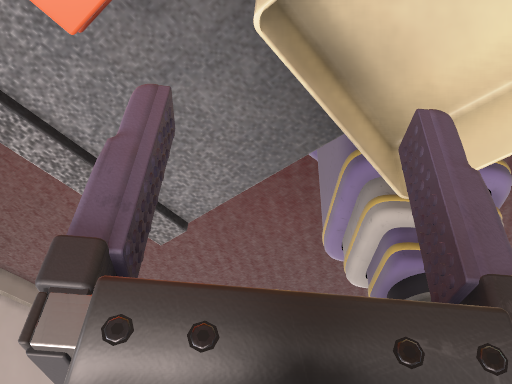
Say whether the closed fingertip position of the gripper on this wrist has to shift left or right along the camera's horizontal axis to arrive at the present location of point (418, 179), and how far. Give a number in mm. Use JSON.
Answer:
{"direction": "right", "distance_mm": 33}

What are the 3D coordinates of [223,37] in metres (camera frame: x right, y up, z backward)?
(-0.021, 0.102, -0.286)

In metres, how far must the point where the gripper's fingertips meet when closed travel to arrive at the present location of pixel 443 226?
0.053

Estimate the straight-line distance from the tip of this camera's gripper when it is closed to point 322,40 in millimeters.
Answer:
174

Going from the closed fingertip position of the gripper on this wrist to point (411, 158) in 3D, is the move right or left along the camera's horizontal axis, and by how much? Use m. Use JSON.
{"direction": "right", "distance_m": 0.034}

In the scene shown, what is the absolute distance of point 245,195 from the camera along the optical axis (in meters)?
1.436

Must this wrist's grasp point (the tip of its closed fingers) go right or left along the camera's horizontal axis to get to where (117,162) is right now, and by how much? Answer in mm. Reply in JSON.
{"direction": "left", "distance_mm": 42}

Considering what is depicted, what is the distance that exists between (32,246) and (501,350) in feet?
6.195

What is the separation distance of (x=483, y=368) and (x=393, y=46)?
9.99 inches

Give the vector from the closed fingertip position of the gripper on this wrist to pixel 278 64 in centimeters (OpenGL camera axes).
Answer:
(0.5, 6.6, -17.0)

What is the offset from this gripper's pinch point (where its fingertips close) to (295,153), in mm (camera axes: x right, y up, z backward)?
(22, 10, -226)

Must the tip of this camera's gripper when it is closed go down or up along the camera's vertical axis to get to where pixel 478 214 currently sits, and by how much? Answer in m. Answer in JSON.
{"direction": "down", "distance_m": 0.027}

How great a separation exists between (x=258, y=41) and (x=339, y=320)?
249mm

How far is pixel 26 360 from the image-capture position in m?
1.773

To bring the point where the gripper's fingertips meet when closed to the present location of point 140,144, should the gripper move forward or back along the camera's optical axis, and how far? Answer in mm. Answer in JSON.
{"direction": "back", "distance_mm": 23}

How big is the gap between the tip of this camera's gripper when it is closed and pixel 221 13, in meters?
0.175

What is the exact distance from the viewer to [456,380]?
64 mm

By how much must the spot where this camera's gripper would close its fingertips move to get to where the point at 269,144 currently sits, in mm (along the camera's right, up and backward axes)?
(1, 17, -221)

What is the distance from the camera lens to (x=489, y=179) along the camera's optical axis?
64.1cm

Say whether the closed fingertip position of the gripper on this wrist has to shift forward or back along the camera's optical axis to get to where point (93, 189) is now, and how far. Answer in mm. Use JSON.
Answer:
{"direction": "back", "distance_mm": 34}
